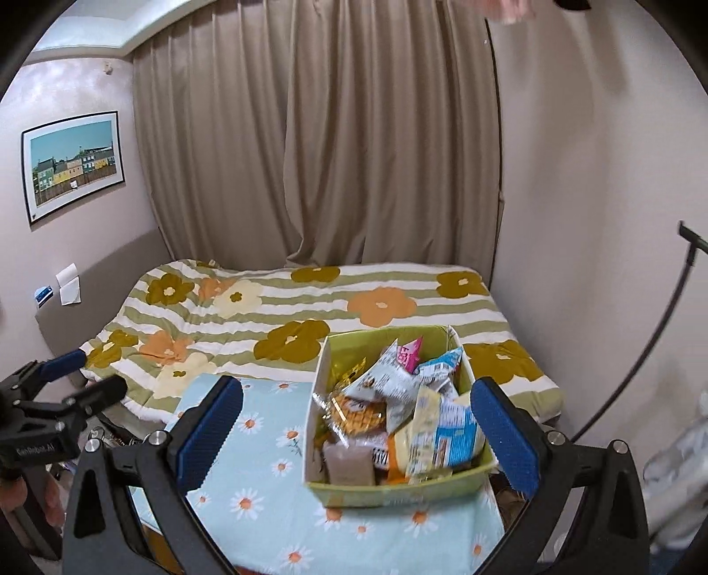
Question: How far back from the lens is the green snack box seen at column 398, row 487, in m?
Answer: About 0.26 meters.

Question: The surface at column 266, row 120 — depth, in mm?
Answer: About 1187 millimeters.

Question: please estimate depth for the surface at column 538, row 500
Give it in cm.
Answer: About 5 centimeters.

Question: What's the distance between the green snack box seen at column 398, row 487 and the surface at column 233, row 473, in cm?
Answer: About 32 centimeters.

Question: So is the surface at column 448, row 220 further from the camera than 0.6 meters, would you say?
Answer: Yes.

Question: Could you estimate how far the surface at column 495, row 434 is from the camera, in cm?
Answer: About 9 centimeters.

